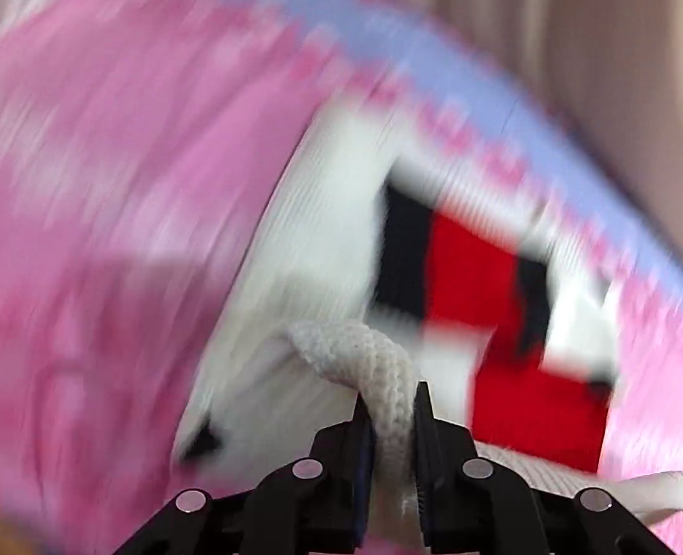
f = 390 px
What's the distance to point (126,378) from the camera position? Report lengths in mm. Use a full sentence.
From where the picture was taken, point (126,378) is about 208 millimetres away.

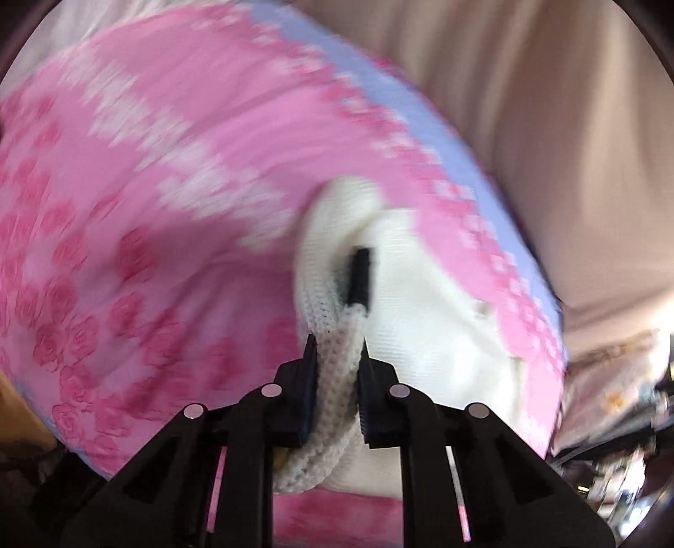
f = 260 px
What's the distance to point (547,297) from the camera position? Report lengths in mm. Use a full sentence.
From where the picture was taken, point (547,297) is about 593 millimetres away.

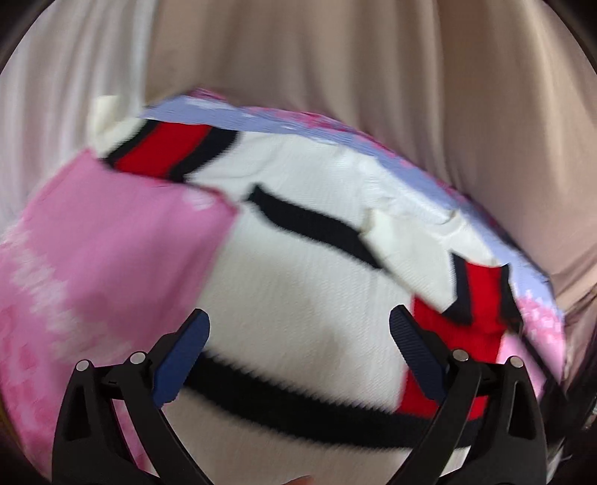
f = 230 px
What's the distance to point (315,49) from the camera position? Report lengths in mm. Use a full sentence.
From where the picture was taken, point (315,49) is about 336 millimetres away.

